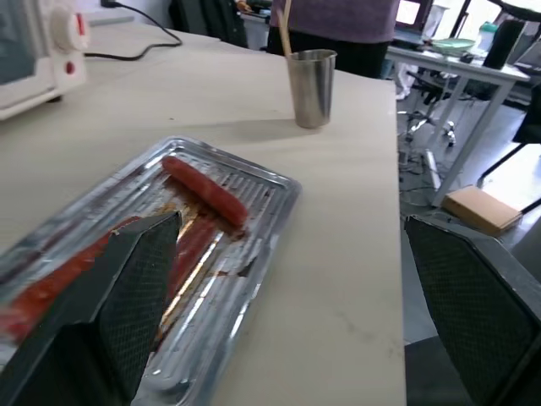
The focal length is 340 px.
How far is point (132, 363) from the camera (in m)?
0.069
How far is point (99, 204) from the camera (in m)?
0.243
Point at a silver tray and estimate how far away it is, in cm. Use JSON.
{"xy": [183, 371], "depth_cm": 15.6}
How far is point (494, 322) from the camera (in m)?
0.064
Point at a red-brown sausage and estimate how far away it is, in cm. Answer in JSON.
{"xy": [228, 206], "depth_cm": 25.7}
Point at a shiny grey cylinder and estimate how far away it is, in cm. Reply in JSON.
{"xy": [310, 68], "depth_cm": 39.7}
